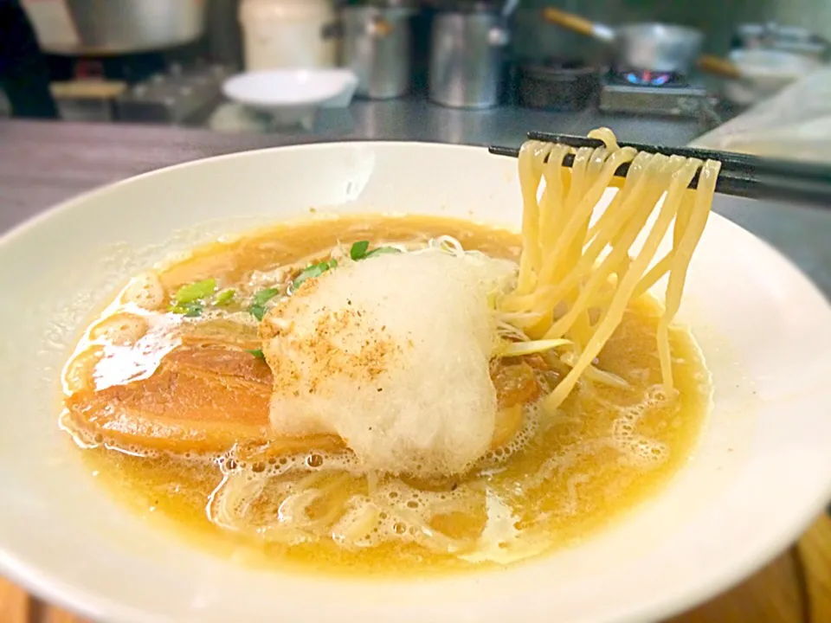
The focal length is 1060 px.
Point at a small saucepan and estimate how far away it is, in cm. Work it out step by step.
Position in the image: (640, 41)
Edges: (544, 17), (697, 55)
Apparent size = √((697 - 544)² + (55 - 17)²) = 158 px
Physical size ≈ 35.2 cm
Depth = focal length × physical size / apparent size = 1060 × 35.2 / 158 = 236.2 cm
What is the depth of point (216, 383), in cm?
115.4
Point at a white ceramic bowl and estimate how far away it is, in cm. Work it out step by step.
Position in the image: (292, 92)
Edges: (222, 92), (354, 90)
Apparent size = √((354 - 222)² + (92 - 90)²) = 132 px
Physical size ≈ 20.0 cm
Depth = focal length × physical size / apparent size = 1060 × 20.0 / 132 = 160.6 cm
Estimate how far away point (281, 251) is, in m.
1.451
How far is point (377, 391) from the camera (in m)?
1.016
